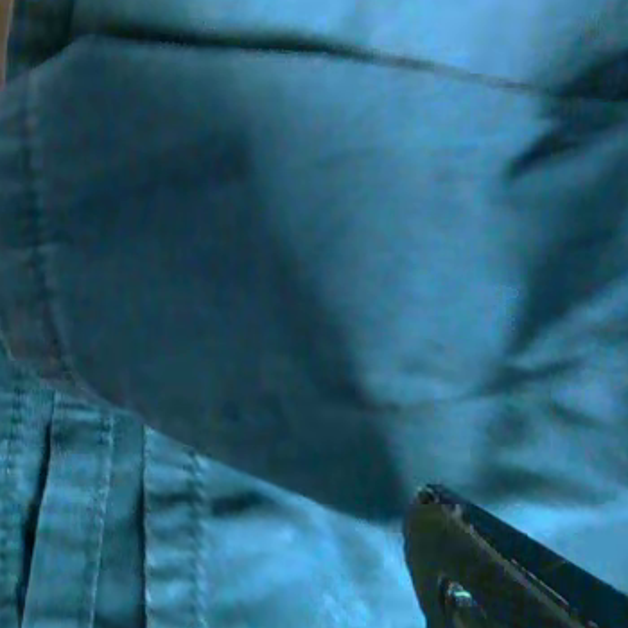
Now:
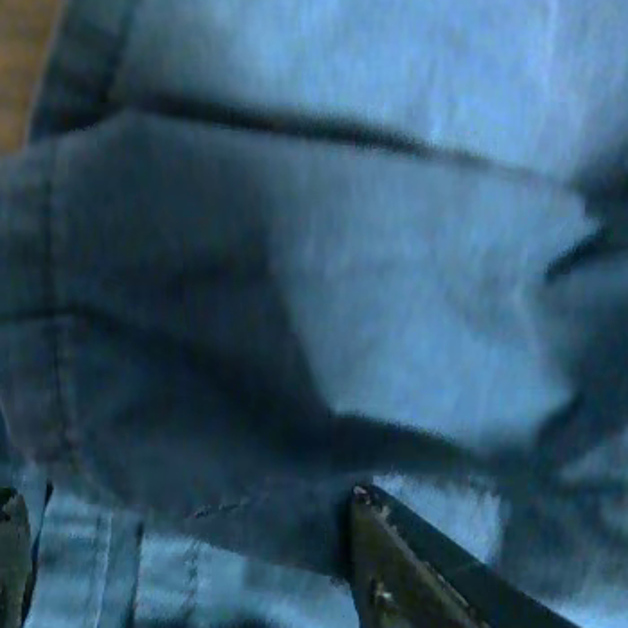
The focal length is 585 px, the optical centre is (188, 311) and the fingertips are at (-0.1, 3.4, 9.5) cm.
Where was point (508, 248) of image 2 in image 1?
[462, 148]
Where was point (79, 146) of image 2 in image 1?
[50, 75]
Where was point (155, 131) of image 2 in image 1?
[116, 55]
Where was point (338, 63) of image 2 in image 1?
out of view
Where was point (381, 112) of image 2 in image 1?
[322, 21]
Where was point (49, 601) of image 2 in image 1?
[64, 474]
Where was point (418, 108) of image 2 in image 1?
[358, 16]
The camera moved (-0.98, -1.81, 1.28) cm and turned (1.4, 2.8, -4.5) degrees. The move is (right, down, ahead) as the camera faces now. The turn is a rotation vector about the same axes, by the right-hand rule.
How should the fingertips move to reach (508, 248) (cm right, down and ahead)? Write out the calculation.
In image 1: (462, 148)
Lens distortion: small
With the camera's turn undone = (462, 148) rotated by (-1.4, -2.8, 4.5) degrees = (437, 187)
Shift in x = 437 - 508 = -71 px
Pixels from centre = 437 - 188 = 249 px
Depth = (focal length * move right - pixels from centre * move ahead) / shift = (585 * (-0.98) - 249 * 1.28) / (-71) = (-573.3 - 318.72) / (-71) = -892.02 / (-71) = 12.6 cm
Right of the camera = (x - centre x) * depth / focal length = (508 - 188) * 12.6 / 585 = 6.9 cm
Down from the camera = (y - centre y) * depth / focal length = (248 - 311) * 12.6 / 585 = -1.4 cm
From the fingertips = (right, down, depth) - fingertips = (6.9, -1.4, 12.6) - (-0.1, 3.4, 9.5) = (7.0, -4.8, 3.1) cm
Would the fingertips close on that exact spot? no
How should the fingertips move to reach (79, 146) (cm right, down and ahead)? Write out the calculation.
In image 1: (50, 75)
Lens distortion: small
With the camera's turn undone = (50, 75) rotated by (-1.4, -2.8, 4.5) degrees = (40, 78)
Shift in y = 78 - 146 = -68 px
Pixels from centre = 78 - 311 = -233 px
Depth = (focal length * move down - pixels from centre * move ahead) / shift = (585 * (-1.81) - (-233) * 1.28) / (-68) = (-1058.85 - (-298.24)) / (-68) = -760.61 / (-68) = 11.2 cm
Right of the camera = (x - centre x) * depth / focal length = (79 - 188) * 11.2 / 585 = -2.1 cm
Down from the camera = (y - centre y) * depth / focal length = (146 - 311) * 11.2 / 585 = -3.2 cm
From the fingertips = (right, down, depth) - fingertips = (-2.1, -3.2, 11.2) - (-0.1, 3.4, 9.5) = (-2.0, -6.6, 1.7) cm
Would the fingertips close on that exact spot? no
